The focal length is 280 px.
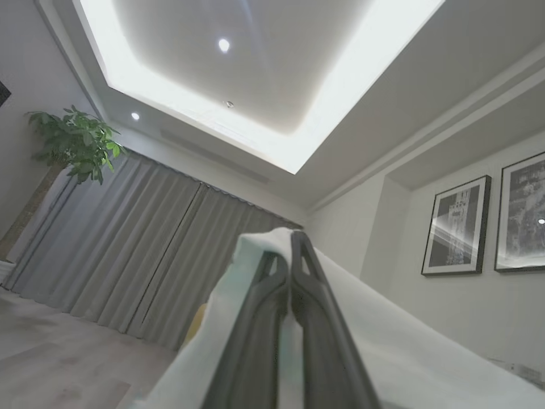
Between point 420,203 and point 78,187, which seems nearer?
point 420,203

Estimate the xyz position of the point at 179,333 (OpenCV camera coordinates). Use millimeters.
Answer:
(-1078, 1499, 3184)

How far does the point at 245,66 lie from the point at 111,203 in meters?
2.36

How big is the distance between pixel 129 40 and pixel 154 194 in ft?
5.71

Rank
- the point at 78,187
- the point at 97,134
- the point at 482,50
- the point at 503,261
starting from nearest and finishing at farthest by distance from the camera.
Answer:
1. the point at 503,261
2. the point at 482,50
3. the point at 97,134
4. the point at 78,187

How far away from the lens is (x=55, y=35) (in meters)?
2.33

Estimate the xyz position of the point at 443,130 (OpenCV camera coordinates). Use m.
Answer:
(1.129, -0.486, 1.775)

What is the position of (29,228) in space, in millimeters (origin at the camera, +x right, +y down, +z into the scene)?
(-2582, 258, 2993)

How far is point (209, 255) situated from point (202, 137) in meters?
1.46

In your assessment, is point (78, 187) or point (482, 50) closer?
point (482, 50)

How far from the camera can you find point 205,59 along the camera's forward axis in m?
2.35

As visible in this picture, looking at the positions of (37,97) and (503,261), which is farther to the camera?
(37,97)

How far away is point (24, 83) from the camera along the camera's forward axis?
227.2 cm

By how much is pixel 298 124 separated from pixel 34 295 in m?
3.28

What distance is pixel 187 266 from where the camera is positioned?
11.383ft

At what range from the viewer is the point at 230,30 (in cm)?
202.7

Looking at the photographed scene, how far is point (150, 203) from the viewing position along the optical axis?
355.9cm

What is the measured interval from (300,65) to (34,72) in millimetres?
2172

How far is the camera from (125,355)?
2415 millimetres

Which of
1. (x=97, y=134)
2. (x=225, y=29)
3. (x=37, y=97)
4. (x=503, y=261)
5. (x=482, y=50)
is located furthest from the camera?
(x=97, y=134)

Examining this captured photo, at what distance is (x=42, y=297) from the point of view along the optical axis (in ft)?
9.74

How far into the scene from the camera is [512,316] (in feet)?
3.61

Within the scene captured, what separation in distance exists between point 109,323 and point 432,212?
339.9cm
